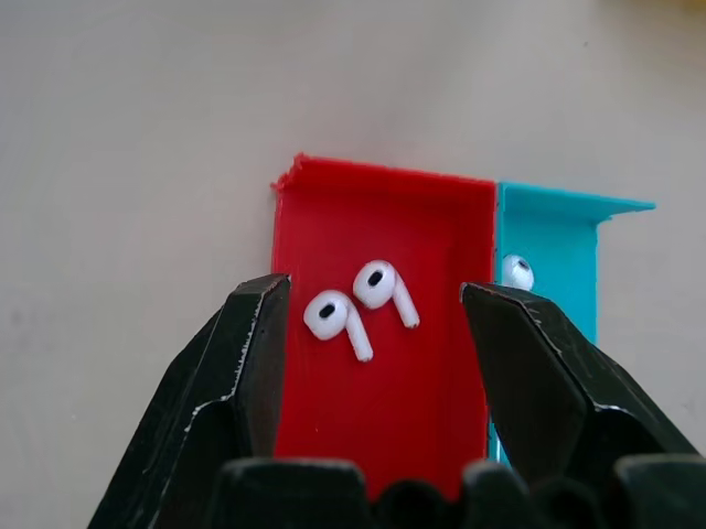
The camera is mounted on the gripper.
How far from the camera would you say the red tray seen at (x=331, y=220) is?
approx. 16.8 cm
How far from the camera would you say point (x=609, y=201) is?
approx. 17.6 cm
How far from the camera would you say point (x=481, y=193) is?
approx. 15.8 cm
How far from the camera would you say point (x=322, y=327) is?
approx. 16.1 cm
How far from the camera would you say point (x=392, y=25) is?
approx. 18.7 cm
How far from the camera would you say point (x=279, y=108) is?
approx. 17.1 cm
